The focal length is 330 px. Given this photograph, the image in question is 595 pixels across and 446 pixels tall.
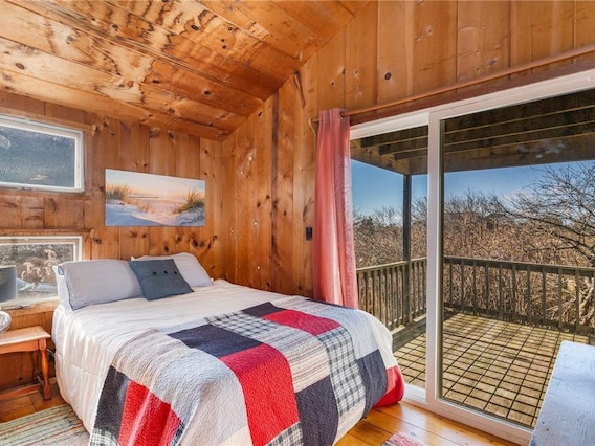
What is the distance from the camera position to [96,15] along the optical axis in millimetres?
1959

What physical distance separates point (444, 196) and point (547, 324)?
102cm

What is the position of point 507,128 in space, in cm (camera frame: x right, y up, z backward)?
(132, 60, -213)

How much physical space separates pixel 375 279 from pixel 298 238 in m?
0.80

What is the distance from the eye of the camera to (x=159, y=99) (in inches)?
111

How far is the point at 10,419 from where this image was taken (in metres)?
1.96

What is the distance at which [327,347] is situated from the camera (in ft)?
5.62

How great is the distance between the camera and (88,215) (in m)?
2.69

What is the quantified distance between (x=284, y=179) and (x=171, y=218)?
3.97 feet

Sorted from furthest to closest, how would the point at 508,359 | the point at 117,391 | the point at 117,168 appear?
the point at 117,168
the point at 508,359
the point at 117,391

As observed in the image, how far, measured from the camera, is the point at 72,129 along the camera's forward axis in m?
2.60

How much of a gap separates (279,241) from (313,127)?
3.69 ft

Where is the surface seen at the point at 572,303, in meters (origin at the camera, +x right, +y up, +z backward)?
(1.64, -0.48, -2.04)

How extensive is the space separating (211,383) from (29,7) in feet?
7.44

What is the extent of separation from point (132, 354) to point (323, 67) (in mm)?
2615

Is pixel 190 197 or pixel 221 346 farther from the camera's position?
pixel 190 197

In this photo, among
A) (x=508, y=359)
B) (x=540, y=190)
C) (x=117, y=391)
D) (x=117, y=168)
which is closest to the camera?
(x=117, y=391)

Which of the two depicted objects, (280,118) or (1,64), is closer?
(1,64)

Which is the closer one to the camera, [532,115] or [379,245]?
[532,115]

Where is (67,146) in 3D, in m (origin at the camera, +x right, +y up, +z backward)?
(-1.90, 0.63, -2.62)

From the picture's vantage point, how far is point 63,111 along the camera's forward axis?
8.37ft

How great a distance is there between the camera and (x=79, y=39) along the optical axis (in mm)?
2073

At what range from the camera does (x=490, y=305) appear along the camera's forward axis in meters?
2.34
